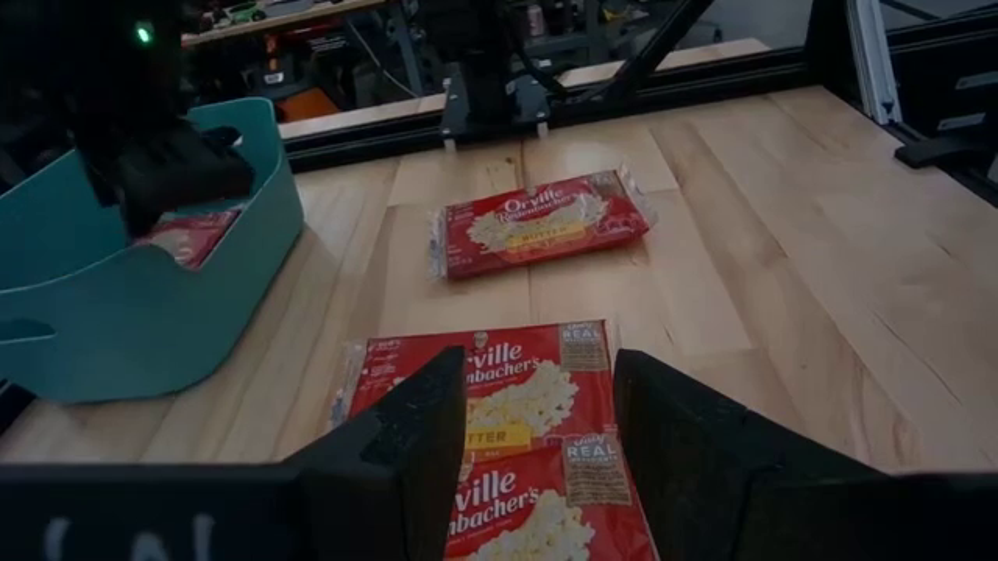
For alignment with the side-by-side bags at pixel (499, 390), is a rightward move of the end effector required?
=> Nope.
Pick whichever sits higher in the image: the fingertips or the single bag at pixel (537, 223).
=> The single bag at pixel (537, 223).
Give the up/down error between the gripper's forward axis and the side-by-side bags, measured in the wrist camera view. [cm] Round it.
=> 10 cm down.
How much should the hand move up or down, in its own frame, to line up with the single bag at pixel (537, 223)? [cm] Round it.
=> 4 cm down.
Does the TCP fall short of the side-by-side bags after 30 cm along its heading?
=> Nope.
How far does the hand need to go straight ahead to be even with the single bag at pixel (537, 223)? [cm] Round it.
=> Roughly 31 cm.
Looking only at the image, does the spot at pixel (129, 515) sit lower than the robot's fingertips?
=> Yep.
